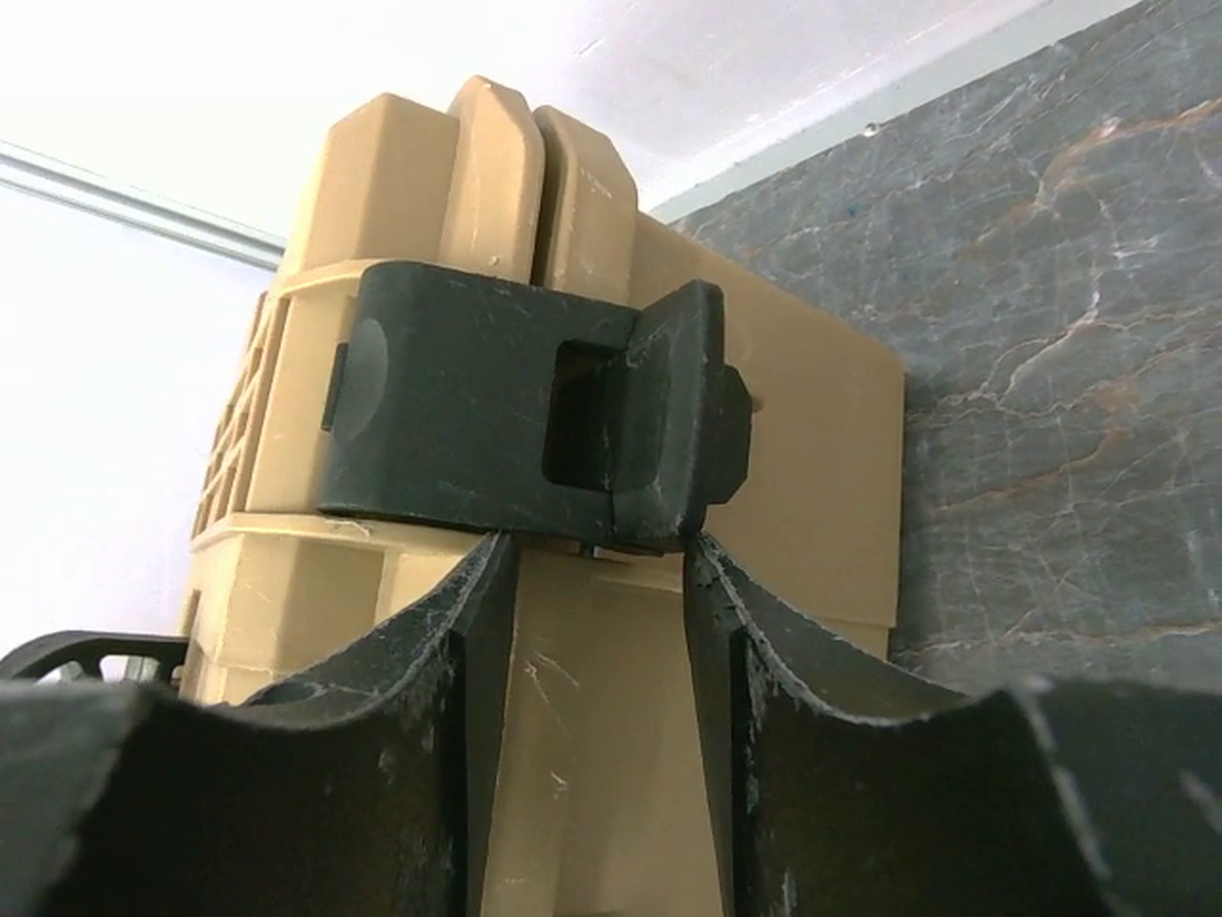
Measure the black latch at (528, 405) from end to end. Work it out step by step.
Physical size ≈ 9.1 cm
Edge pixels: (331, 391), (748, 421)
Size in the image = √((748 − 331)² + (421 − 391)²) = 418 px
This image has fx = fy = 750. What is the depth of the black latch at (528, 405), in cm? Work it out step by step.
Depth = focal length × physical size ÷ size in the image = 750 × 9.1 ÷ 418 = 16.3 cm
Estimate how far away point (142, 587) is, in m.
0.680
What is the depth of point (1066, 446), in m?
0.236
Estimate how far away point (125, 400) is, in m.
0.674
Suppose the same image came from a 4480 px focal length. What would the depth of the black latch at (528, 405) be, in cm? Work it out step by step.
Depth = focal length × physical size ÷ size in the image = 4480 × 9.1 ÷ 418 = 97.5 cm
